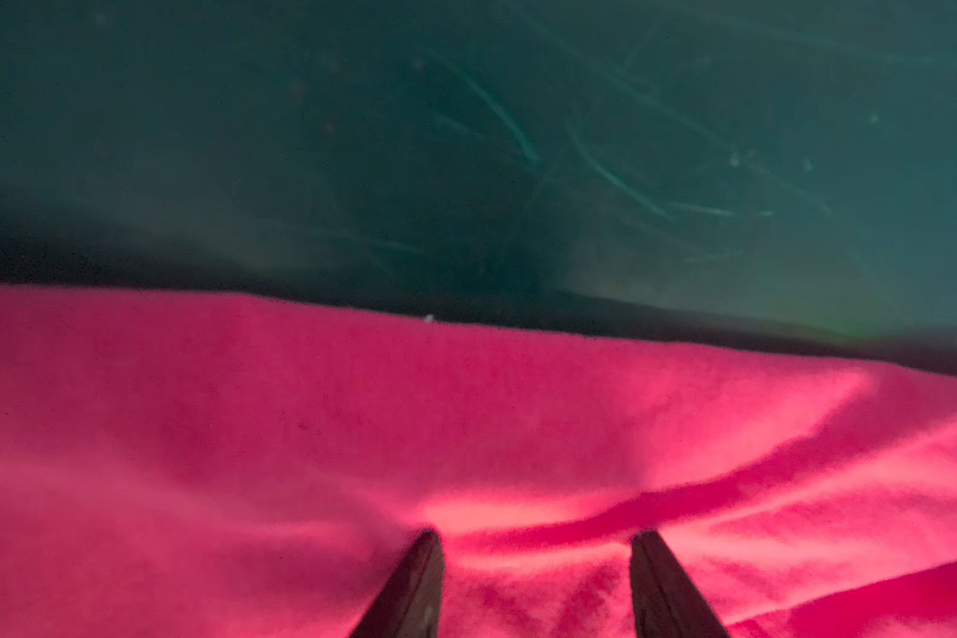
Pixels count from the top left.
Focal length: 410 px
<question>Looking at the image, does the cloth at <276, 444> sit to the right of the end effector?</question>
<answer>No.</answer>
